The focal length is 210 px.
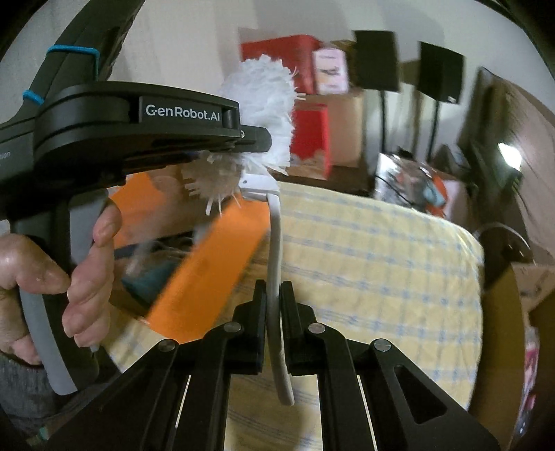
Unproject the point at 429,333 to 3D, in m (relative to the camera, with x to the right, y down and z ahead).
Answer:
(0.174, 0.115, 0.171)

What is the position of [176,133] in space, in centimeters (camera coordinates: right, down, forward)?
(-3.7, -3.7, 6.8)

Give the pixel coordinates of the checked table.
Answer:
(382, 250)

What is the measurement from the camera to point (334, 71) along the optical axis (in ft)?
1.75

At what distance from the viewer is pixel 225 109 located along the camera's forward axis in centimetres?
9.4

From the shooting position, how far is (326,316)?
0.21 meters

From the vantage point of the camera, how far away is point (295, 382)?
163 millimetres

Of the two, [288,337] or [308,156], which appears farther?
[308,156]

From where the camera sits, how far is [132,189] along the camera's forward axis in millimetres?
361

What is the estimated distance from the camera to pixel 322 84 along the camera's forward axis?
22.67 inches

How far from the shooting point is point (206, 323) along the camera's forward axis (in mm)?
204

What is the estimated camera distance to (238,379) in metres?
0.17

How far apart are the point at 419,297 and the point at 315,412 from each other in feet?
0.57

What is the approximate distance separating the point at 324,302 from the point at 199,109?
8.30 inches

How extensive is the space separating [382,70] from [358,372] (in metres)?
0.82

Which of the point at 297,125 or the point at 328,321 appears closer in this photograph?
the point at 328,321

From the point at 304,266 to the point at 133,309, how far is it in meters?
0.23

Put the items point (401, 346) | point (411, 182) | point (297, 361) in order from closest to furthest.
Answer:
1. point (297, 361)
2. point (401, 346)
3. point (411, 182)
